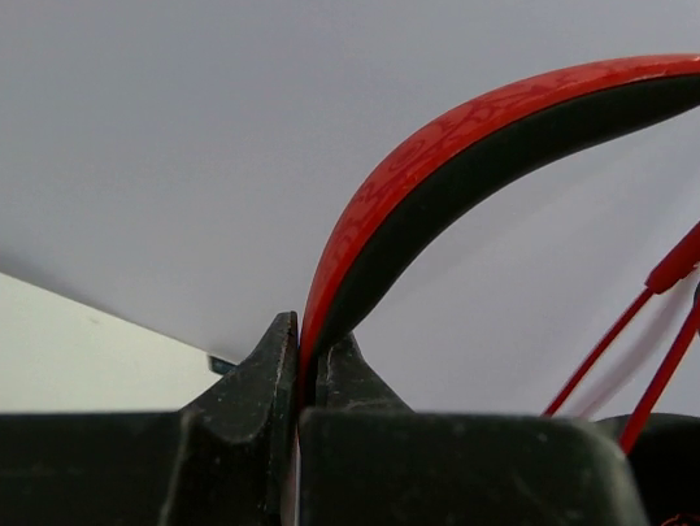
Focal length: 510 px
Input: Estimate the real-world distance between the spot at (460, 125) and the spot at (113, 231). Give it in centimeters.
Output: I'd say 57.5 centimeters.
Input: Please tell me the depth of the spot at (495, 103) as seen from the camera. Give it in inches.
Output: The depth is 4.1 inches.
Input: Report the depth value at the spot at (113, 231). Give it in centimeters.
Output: Somewhere near 59.4 centimeters.
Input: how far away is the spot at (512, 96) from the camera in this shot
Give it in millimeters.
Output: About 104 millimeters from the camera.
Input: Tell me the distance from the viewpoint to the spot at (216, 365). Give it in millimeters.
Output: Roughly 802 millimeters.
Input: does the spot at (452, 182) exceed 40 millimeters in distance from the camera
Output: Yep
